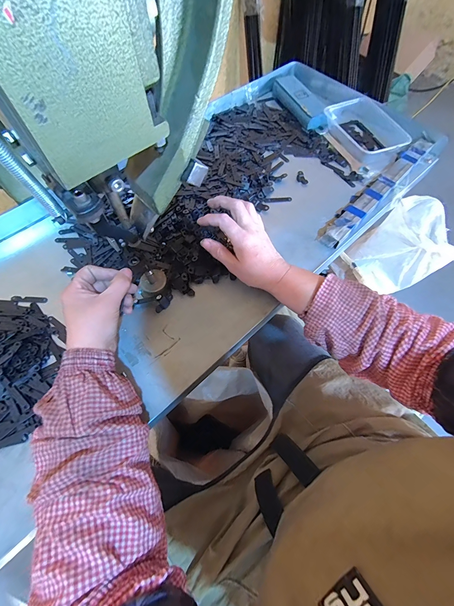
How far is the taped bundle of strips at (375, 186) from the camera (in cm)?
50.7
